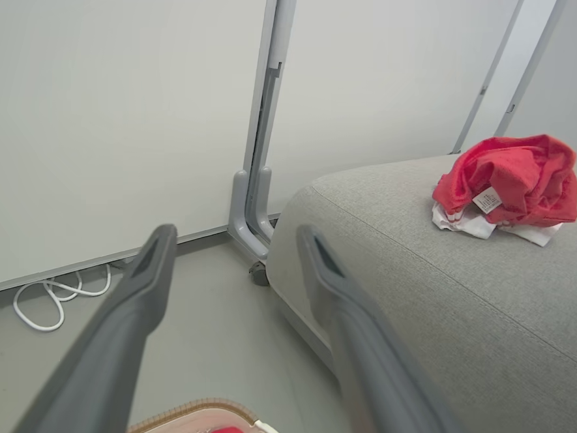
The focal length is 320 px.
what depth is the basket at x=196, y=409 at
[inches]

14.7 inches.

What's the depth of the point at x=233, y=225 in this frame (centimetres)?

86.9 centimetres.

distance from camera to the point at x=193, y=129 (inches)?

25.9 inches.

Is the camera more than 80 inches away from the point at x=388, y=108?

No.

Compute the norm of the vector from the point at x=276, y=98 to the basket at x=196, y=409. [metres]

0.656 metres.

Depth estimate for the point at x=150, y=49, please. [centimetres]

52.6 centimetres.

